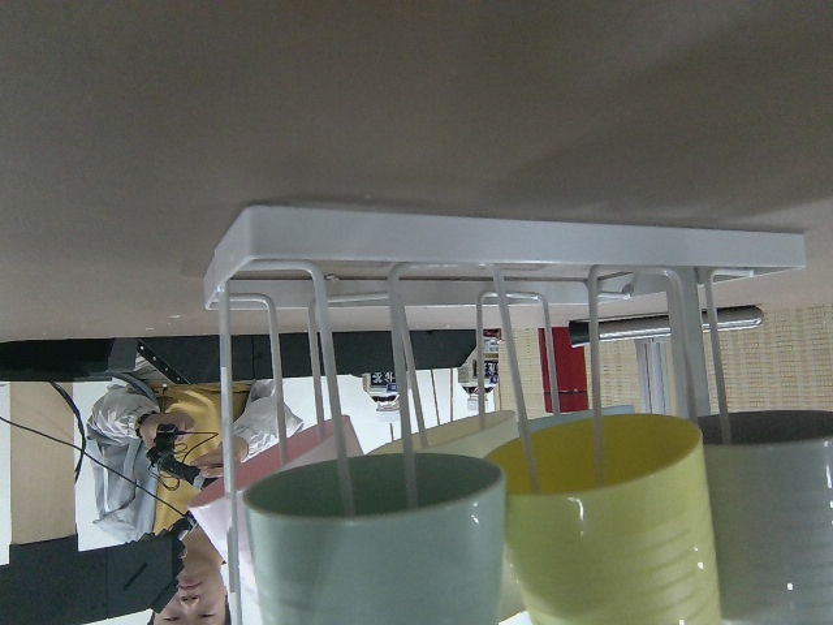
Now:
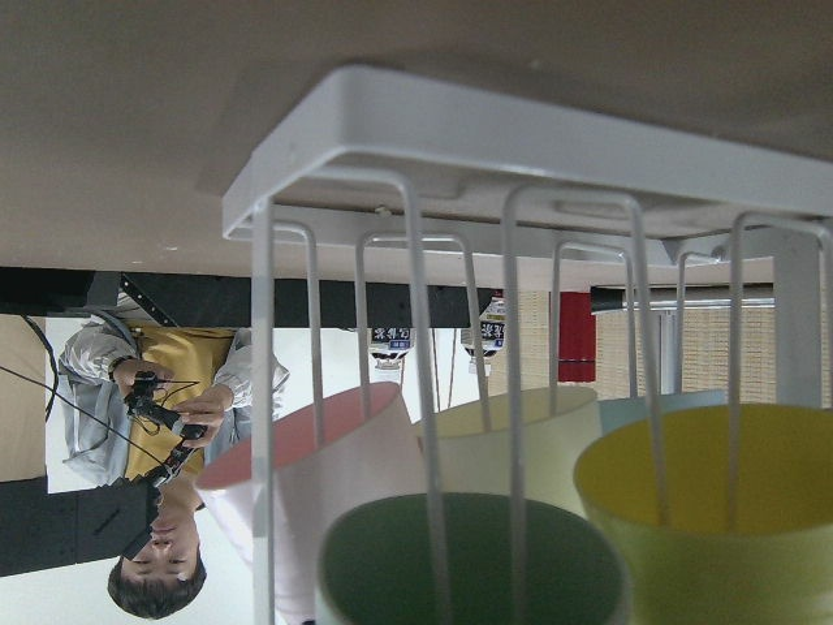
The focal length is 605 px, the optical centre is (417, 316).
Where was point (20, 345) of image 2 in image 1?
[50, 410]
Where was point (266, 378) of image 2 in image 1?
[230, 412]
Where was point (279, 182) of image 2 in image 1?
[228, 273]
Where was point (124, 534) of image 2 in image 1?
[152, 587]
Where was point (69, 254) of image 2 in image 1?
[90, 326]
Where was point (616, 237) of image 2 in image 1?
[540, 283]
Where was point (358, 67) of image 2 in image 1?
[259, 206]
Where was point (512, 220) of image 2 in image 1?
[397, 287]
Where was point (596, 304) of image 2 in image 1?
[575, 337]
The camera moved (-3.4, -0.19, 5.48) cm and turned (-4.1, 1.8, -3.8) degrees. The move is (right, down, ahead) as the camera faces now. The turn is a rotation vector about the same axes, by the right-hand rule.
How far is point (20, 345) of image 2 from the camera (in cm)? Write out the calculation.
Match in image 1: (50, 410)
Lens distortion: small
With the camera's turn undone = (50, 410) rotated by (4.1, -1.8, 3.8) degrees = (22, 342)
Parallax in y = 342 − 345 = -3 px, too small to triangulate
Estimated depth ≈ 95.3 cm
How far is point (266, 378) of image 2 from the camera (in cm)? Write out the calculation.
Match in image 1: (230, 412)
Lens distortion: small
With the camera's turn undone = (230, 412) rotated by (4.1, -1.8, 3.8) degrees = (206, 356)
Parallax in x = 206 − 266 = -60 px
Pixels from centre = 206 − 417 = -211 px
Depth = (focal length × move right − pixels from centre × move ahead) / parallax = (605 × (-3.4) − (-211) × 5.48) / (-60) = (-2057 − (-1156.28)) / (-60) = -900.72 / (-60) = 15.0 cm
